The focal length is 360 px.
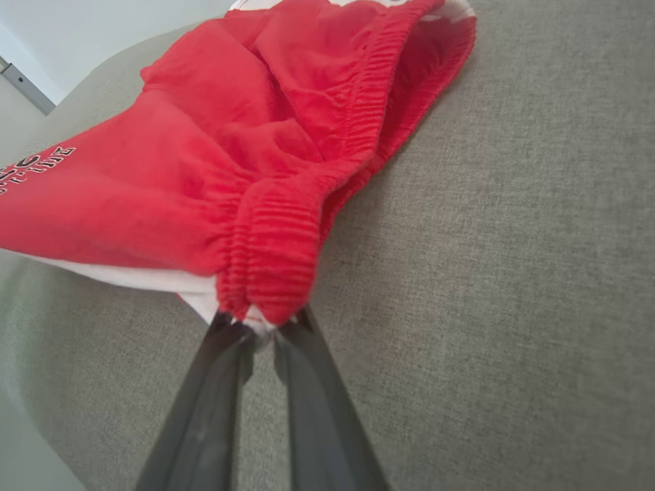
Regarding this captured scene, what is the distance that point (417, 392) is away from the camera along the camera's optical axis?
0.428ft

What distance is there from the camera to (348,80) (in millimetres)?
161

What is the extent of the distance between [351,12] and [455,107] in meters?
0.070

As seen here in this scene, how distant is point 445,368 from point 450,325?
0.049ft

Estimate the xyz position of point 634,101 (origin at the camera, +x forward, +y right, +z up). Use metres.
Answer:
(0.144, 0.113, 0.053)

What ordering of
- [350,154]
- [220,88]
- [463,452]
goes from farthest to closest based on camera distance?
[220,88]
[350,154]
[463,452]

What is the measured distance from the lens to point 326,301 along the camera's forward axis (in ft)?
0.503

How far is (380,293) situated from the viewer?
147 mm

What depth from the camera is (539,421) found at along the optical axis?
117 millimetres

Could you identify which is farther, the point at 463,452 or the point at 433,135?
the point at 433,135

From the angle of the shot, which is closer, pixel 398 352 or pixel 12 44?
pixel 398 352

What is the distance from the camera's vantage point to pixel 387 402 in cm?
13.2

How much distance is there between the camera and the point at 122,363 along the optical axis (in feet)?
0.604

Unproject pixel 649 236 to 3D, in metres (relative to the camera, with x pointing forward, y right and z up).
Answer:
(0.126, 0.102, 0.003)

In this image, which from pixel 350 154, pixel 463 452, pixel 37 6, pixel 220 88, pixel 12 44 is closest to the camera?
pixel 463 452

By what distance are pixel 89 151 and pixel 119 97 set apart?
159mm

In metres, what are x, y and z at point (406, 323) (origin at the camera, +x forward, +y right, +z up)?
(0.139, 0.029, -0.029)

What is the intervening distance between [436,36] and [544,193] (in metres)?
0.088

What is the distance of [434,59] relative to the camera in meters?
0.172

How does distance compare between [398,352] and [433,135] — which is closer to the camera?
[398,352]

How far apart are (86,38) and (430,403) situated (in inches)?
37.81

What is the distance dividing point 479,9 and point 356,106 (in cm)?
10.1

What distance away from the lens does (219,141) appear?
0.502 ft
